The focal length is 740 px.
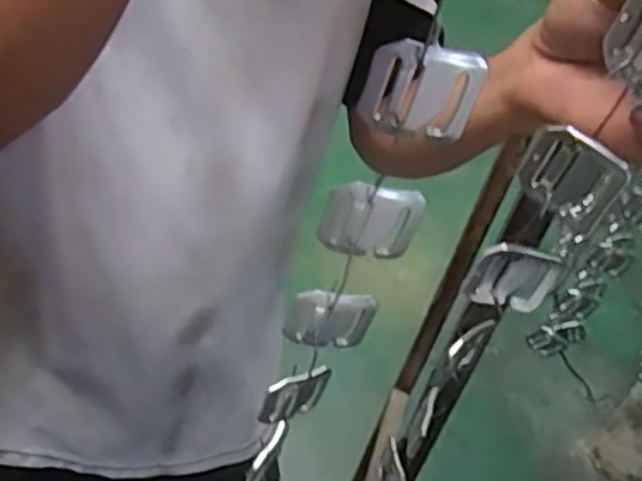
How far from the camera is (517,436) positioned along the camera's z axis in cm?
194.6

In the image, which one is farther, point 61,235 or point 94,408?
point 94,408

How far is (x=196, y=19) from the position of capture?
46.3 centimetres

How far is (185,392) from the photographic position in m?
0.628

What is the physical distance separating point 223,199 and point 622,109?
278mm

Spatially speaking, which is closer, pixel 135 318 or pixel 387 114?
pixel 387 114

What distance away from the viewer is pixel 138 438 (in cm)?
63.6

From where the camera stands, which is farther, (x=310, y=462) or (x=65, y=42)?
(x=310, y=462)

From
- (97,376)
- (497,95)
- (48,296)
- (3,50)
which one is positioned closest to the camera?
(3,50)

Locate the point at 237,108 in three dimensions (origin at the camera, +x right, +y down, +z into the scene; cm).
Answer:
(-5.9, -9.1, 50.5)

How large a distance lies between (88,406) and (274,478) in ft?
0.869

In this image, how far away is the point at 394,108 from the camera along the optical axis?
0.290m

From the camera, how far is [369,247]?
33.8cm

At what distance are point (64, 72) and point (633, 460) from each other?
1760 millimetres

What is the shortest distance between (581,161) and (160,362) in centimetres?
37.2

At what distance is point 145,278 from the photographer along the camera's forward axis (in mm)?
538

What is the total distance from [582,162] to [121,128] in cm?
28.4

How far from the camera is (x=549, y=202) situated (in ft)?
1.163

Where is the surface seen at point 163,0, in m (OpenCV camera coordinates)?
(-0.098, -0.149, 0.447)

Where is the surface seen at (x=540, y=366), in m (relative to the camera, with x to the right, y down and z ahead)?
(0.530, 0.310, 1.950)

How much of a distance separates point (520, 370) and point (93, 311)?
1.612 m

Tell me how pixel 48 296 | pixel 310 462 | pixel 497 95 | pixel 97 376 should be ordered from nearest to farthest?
1. pixel 497 95
2. pixel 48 296
3. pixel 97 376
4. pixel 310 462

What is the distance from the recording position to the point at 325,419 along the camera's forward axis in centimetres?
146.2
